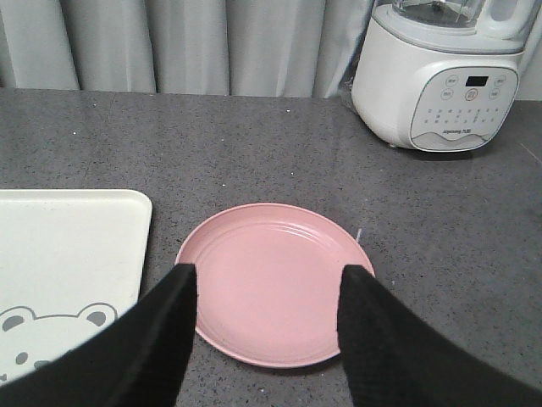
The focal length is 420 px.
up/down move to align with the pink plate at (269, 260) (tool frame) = 16 centimeters down.
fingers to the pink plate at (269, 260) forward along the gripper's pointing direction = 29 centimeters.
